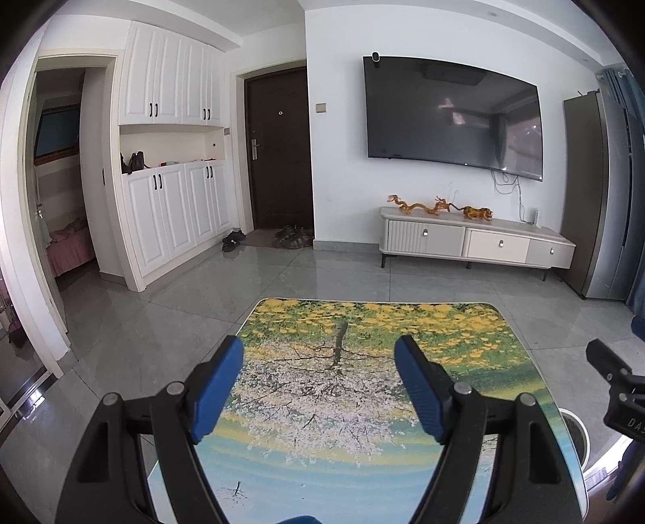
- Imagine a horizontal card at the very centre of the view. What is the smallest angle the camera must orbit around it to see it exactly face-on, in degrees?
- around 67°
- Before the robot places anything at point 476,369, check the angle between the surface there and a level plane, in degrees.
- around 0°
